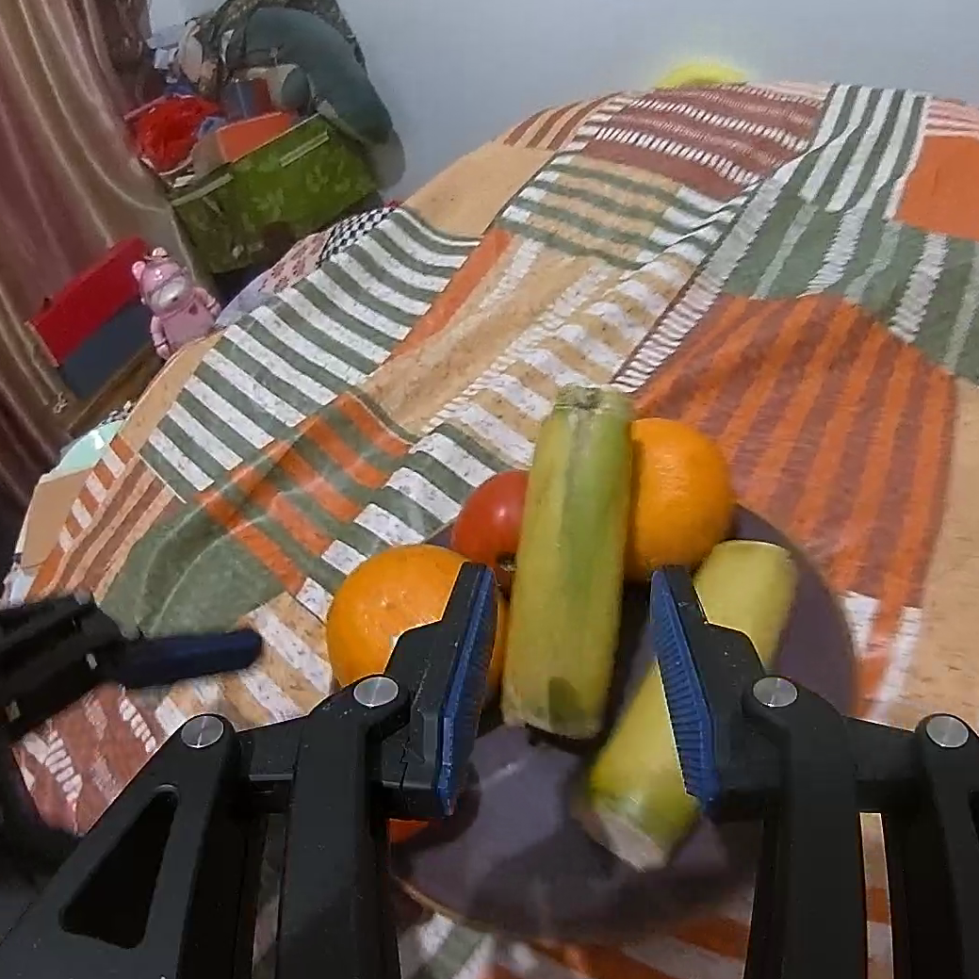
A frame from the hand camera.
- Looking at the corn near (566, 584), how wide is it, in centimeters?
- 3.4 centimeters
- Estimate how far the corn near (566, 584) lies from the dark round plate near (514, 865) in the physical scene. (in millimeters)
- 96 millimeters
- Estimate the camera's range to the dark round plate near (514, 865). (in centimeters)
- 14.9 centimeters
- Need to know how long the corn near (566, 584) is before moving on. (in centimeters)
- 10.9 centimeters
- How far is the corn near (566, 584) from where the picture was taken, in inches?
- 6.8 inches
